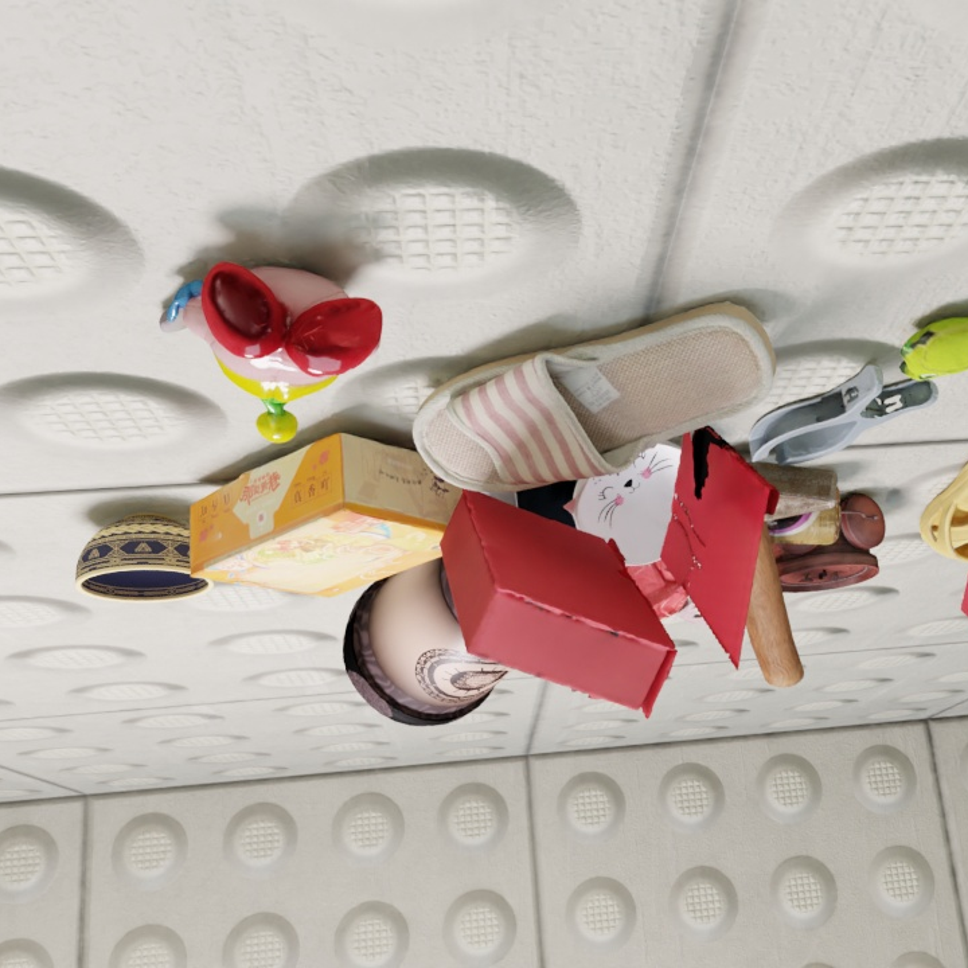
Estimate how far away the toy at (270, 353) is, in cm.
71.9
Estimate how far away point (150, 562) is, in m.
1.050
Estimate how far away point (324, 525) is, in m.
0.964
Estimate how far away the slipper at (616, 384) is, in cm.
84.2
